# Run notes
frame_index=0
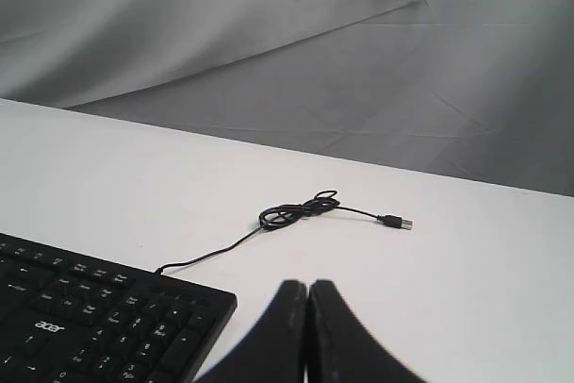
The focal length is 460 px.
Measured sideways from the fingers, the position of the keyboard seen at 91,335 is 14.8 cm left.
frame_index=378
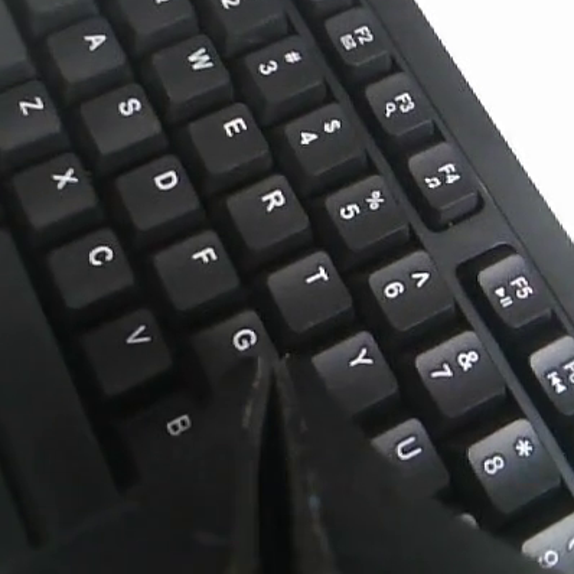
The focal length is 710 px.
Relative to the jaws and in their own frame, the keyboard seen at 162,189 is 2.2 cm left, 3.3 cm up and 4.4 cm forward.
